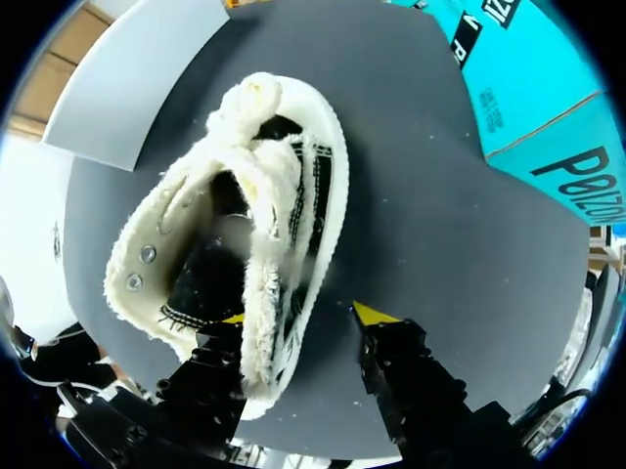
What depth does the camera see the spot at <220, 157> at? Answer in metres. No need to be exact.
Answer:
about 0.07 metres
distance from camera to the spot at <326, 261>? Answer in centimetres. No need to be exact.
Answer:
about 12 centimetres
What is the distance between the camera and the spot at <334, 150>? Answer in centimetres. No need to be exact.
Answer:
about 11 centimetres
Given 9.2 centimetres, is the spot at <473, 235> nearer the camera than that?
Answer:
nope
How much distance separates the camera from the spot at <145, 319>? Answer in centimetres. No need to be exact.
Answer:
about 8 centimetres
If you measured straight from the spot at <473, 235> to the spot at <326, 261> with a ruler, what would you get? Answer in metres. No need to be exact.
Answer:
about 0.13 metres
